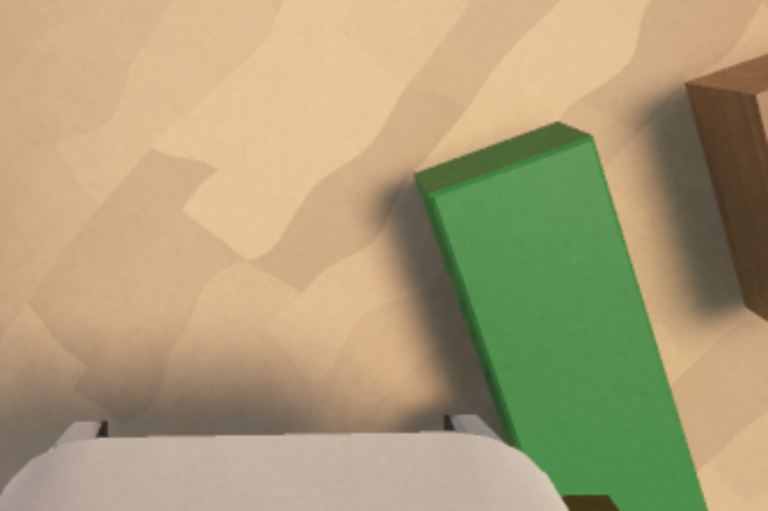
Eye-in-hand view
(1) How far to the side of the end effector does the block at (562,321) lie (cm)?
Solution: Estimate: 4.9 centimetres to the right.
